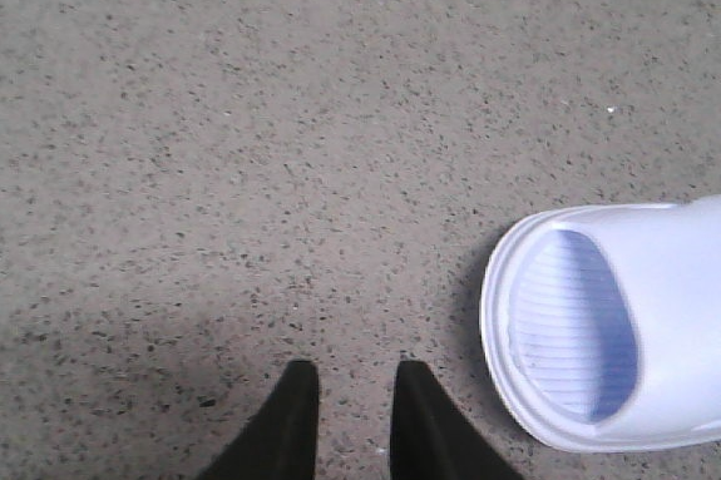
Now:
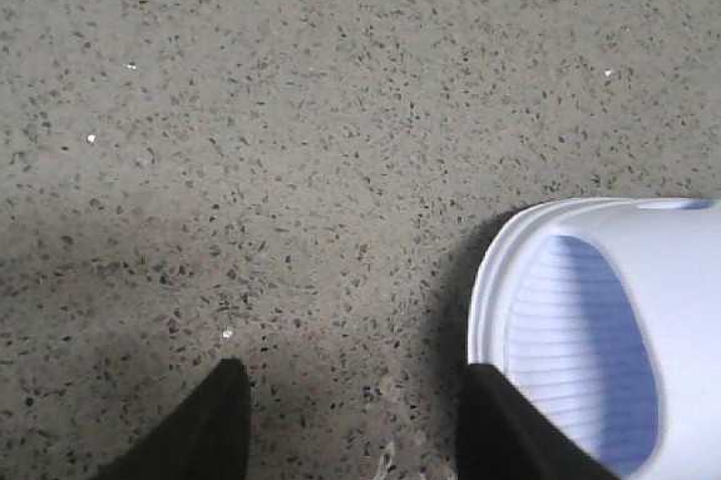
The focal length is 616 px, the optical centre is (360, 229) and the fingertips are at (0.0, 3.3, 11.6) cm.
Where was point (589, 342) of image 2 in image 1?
[590, 318]
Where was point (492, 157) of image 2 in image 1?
[508, 176]
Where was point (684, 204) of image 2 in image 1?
[671, 205]
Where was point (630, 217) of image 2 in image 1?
[620, 214]
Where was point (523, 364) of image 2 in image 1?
[530, 328]
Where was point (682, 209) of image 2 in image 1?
[668, 208]
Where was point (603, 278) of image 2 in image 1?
[601, 269]
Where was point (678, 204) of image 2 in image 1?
[666, 206]
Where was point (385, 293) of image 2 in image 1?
[418, 279]
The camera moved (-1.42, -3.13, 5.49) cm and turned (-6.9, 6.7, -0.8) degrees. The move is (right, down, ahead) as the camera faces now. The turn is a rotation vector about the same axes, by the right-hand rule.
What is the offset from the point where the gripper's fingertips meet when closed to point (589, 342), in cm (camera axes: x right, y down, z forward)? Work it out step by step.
Same point in image 1: (590, 318)
Lens distortion: small
With the camera's turn undone = (590, 318) rotated by (6.9, -6.7, 0.8) degrees = (508, 244)
Parallax in y = 244 − 342 = -98 px
Pixels from centre = 244 − 229 = 15 px
Depth = (focal length × move down − pixels from centre × move ahead) ÷ parallax = (616 × (-3.13) − 15 × 5.49) ÷ (-98) = (-1928.08 − 82.35) ÷ (-98) = -2010.43 ÷ (-98) = 20.5 cm
Right of the camera = (x − centre x) × depth ÷ focal length = (589 − 360) × 20.5 ÷ 616 = 7.6 cm
Down from the camera = (y − centre y) × depth ÷ focal length = (342 − 229) × 20.5 ÷ 616 = 3.8 cm
From the fingertips = (right, down, depth) − fingertips = (7.6, 3.8, 20.5) − (0.0, 3.3, 11.6) = (7.6, 0.5, 8.9) cm
Between the fingers? no
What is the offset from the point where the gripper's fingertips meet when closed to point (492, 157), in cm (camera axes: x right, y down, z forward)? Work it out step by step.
Same point in image 1: (508, 176)
Lens distortion: small
With the camera's turn undone = (508, 176) rotated by (6.9, -6.7, 0.8) degrees = (437, 104)
Parallax in x = 437 − 492 = -55 px
Pixels from centre = 437 − 360 = 77 px
Depth = (focal length × move right − pixels from centre × move ahead) ÷ parallax = (616 × (-1.42) − 77 × 5.49) ÷ (-55) = (-874.72 − 422.73) ÷ (-55) = -1297.45 ÷ (-55) = 23.6 cm
Right of the camera = (x − centre x) × depth ÷ focal length = (492 − 360) × 23.6 ÷ 616 = 5.1 cm
Down from the camera = (y − centre y) × depth ÷ focal length = (157 − 229) × 23.6 ÷ 616 = -2.8 cm
From the fingertips = (right, down, depth) − fingertips = (5.1, -2.8, 23.6) − (0.0, 3.3, 11.6) = (5.1, -6.1, 12.0) cm
Between the fingers? no
